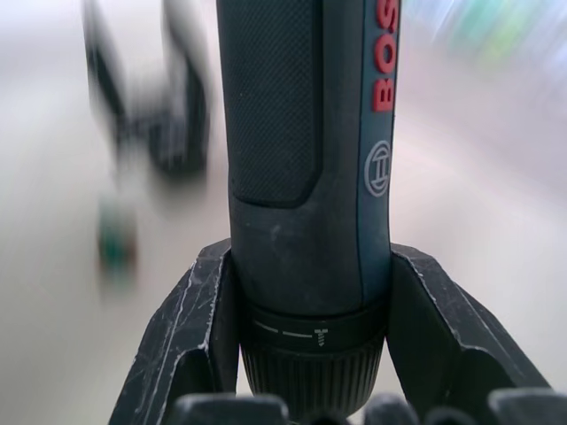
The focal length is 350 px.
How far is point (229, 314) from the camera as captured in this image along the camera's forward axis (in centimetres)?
7.5

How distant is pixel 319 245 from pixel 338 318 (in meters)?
0.02

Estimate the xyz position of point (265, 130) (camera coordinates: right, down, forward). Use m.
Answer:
(-0.003, -0.015, 0.066)

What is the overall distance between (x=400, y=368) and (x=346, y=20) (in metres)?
0.07

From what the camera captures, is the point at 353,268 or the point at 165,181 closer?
the point at 353,268

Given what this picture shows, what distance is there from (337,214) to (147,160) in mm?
228

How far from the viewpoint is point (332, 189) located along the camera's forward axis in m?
0.07

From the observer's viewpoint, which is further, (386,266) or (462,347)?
(386,266)

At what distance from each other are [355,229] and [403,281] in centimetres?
1.8

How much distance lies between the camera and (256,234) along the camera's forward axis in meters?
0.07

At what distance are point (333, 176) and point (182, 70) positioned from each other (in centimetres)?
20.9

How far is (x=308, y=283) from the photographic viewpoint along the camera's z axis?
71mm

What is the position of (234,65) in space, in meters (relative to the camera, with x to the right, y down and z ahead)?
(-0.009, -0.027, 0.067)

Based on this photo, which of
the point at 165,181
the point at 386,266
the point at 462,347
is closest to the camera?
the point at 462,347

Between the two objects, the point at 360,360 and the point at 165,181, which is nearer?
the point at 360,360

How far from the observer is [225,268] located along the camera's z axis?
7.9 centimetres

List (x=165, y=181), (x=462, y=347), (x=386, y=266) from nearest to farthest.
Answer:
(x=462, y=347) → (x=386, y=266) → (x=165, y=181)

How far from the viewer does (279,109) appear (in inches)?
2.52

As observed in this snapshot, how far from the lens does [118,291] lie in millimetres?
208

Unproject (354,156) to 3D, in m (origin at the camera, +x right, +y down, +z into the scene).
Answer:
(0.014, -0.010, 0.066)

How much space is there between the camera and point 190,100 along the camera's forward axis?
243 millimetres

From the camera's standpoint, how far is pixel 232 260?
0.273 ft

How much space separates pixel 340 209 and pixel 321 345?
0.100ft
